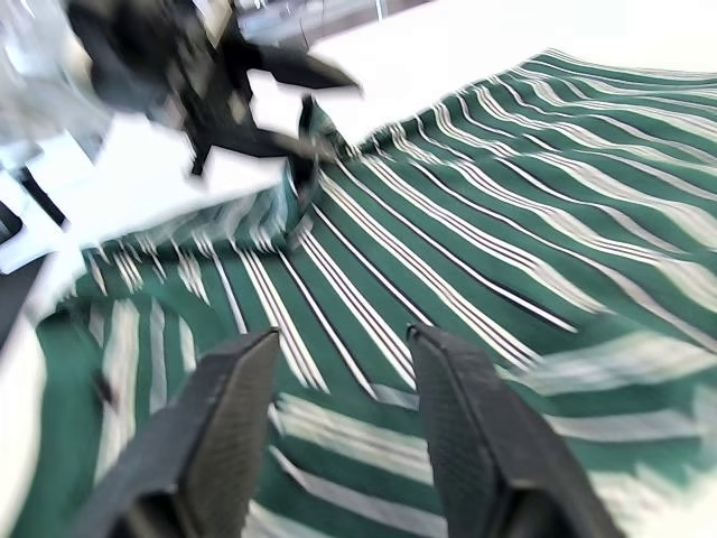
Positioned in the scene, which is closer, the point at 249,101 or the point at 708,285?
the point at 708,285

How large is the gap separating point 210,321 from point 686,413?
0.675ft

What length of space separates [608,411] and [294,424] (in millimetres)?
112

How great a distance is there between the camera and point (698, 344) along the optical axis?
4.68 inches

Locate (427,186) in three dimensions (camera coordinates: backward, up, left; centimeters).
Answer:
(-22.8, 7.1, -4.8)

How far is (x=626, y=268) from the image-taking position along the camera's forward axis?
0.472 ft

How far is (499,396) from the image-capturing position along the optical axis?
0.07 m

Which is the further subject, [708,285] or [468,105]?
[468,105]

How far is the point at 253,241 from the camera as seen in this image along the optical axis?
227 mm

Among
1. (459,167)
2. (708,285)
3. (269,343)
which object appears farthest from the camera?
(459,167)

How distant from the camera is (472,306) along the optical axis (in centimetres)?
15.3

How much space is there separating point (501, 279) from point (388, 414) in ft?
0.27

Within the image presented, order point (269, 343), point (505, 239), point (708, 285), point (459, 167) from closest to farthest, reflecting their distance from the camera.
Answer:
point (269, 343)
point (708, 285)
point (505, 239)
point (459, 167)

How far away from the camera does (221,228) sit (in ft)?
0.80

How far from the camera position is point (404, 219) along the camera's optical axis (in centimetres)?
20.9

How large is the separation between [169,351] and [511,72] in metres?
0.37

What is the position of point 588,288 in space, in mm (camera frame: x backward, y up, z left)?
(-143, 2, -97)

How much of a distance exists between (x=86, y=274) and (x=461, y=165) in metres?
0.29

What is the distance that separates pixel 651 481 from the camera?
0.320 ft

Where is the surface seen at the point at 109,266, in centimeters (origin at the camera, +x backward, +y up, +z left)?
(-25.3, 2.0, 18.4)

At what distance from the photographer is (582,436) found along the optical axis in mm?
110

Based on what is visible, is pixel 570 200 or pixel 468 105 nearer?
pixel 570 200

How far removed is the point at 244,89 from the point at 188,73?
0.04 meters
